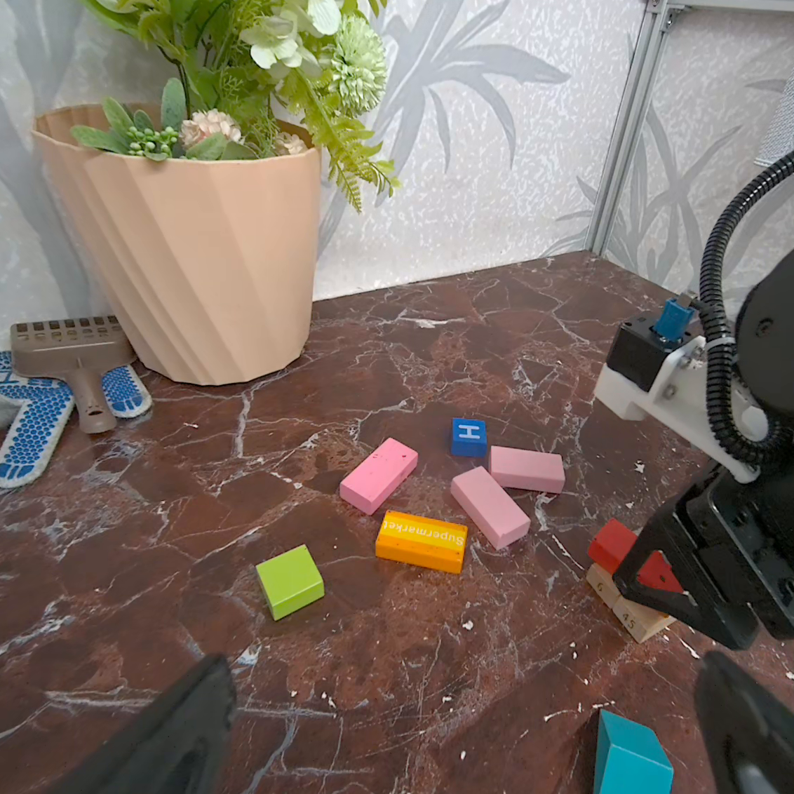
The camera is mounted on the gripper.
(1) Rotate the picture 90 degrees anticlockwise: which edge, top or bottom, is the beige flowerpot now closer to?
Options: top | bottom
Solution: bottom
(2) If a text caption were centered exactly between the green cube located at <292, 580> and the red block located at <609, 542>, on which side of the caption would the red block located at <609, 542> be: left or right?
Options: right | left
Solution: right
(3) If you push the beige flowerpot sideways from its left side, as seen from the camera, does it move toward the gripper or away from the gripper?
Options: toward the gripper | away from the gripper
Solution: toward the gripper
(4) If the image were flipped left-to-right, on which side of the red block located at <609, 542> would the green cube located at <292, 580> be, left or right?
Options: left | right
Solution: right
